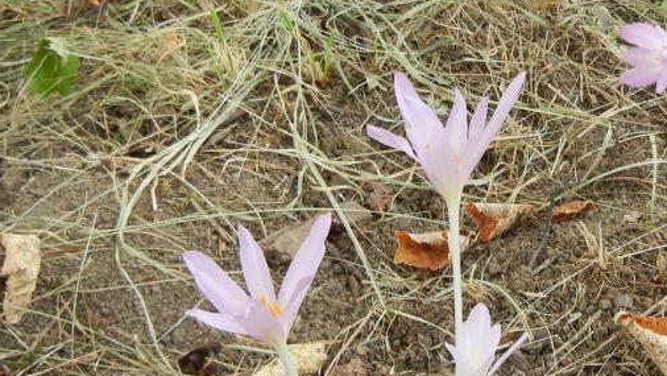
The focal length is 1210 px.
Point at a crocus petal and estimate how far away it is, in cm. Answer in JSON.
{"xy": [302, 271], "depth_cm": 39.5}
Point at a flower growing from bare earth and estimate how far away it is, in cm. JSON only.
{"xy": [448, 177], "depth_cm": 41.6}
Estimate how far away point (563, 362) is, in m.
0.520
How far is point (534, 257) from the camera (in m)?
0.567
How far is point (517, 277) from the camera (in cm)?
56.1
